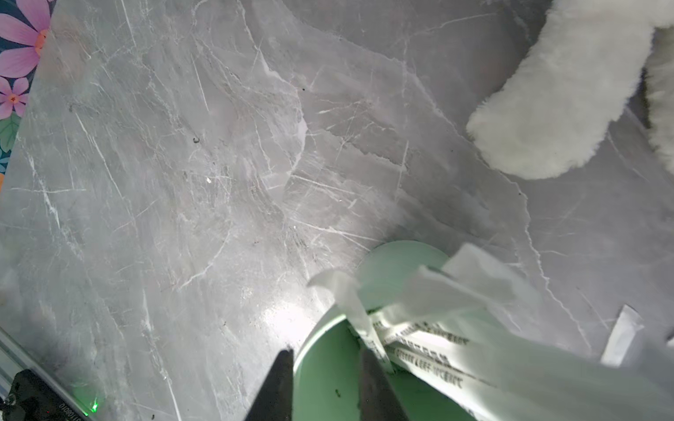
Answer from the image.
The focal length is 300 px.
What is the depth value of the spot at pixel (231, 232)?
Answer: It's roughly 30.0 cm from the lens.
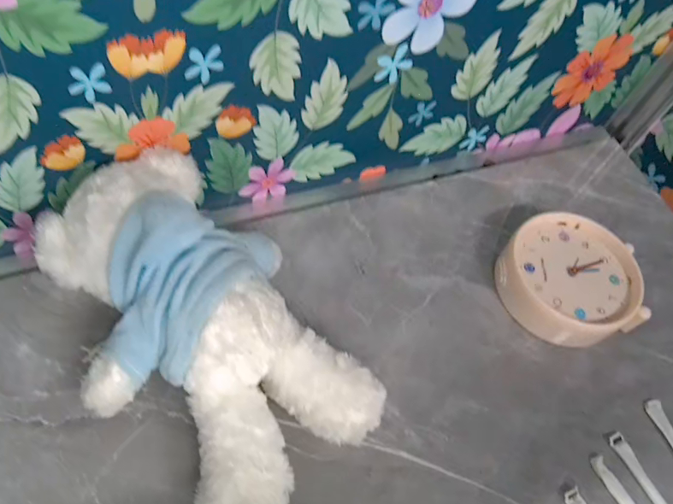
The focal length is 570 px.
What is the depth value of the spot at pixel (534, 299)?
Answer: It's roughly 57.5 cm from the lens.
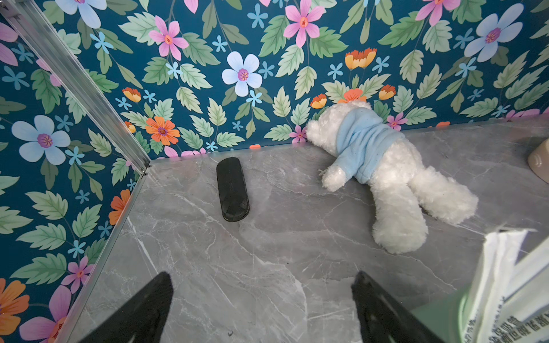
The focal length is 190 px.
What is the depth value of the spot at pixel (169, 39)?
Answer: It's roughly 37.2 cm from the lens.
